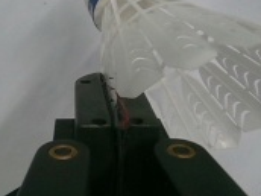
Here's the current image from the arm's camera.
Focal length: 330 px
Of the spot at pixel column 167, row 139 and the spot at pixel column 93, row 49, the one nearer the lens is the spot at pixel column 167, row 139.
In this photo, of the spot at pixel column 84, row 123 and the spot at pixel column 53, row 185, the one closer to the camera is the spot at pixel column 53, row 185.
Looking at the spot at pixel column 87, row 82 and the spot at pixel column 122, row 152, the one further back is the spot at pixel column 87, row 82.
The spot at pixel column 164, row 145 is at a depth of 8cm.
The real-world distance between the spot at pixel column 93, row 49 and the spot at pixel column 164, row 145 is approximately 9cm.
